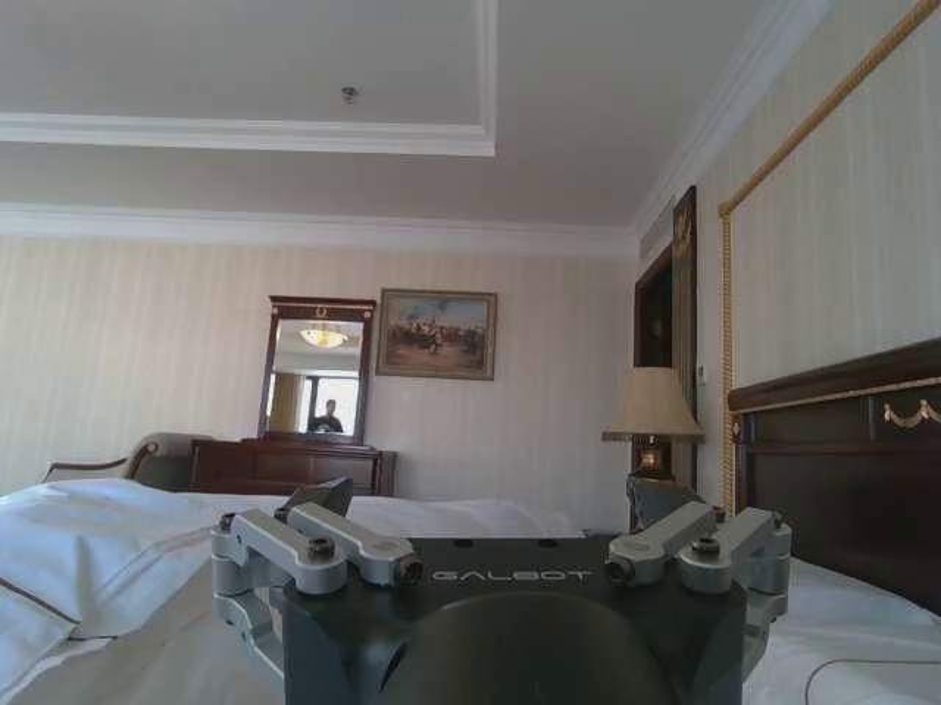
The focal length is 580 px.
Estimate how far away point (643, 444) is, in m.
2.57
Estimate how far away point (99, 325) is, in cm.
409.0
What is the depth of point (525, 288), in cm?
400.1
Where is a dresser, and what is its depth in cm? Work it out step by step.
Location: (253, 466)
Endpoints: (193, 466), (394, 468)
Apparent size = √((394 − 193)² + (468 − 466)²) = 201 px
True size ≈ 119.8 cm
Depth = focal length × true size / apparent size = 580 × 119.8 / 201 = 345.7 cm
